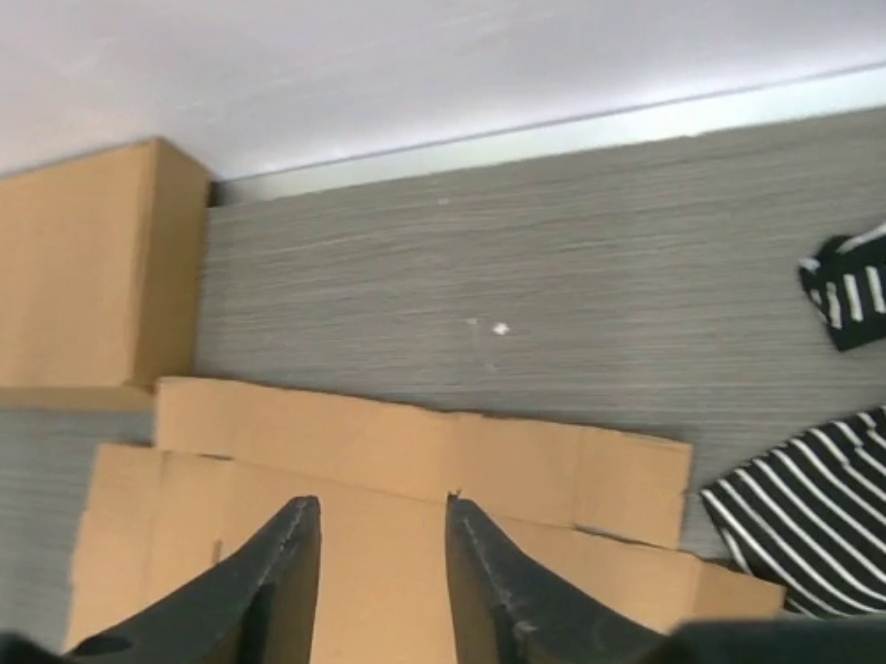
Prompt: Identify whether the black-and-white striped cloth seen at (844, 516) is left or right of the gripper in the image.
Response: Right.

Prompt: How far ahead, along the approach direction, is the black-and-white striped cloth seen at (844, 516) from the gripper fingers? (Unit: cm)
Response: 8.7 cm.

